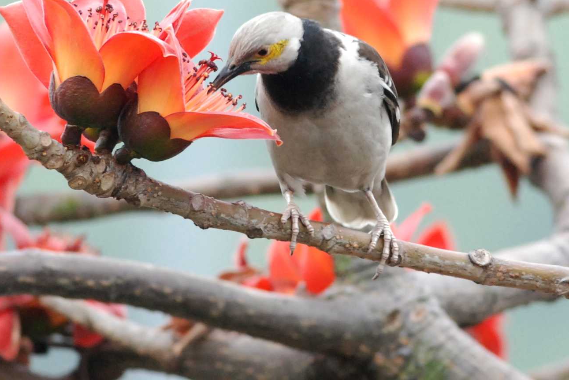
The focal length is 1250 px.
* **the bird near x=324, y=118 distance from viewpoint:** 0.86 metres
* **estimated depth of pixel x=275, y=109:** 0.86 metres
* **distance from camera to pixel x=558, y=165:** 1.12 metres
* **pixel x=417, y=43 → the bird near x=324, y=118 length:** 0.25 metres
* **distance camera to pixel x=417, y=43:** 1.08 metres
* **estimated 3D distance, pixel x=112, y=294 to pixel x=558, y=165:** 0.49 metres
* **camera depth of pixel x=112, y=294:** 0.80 metres
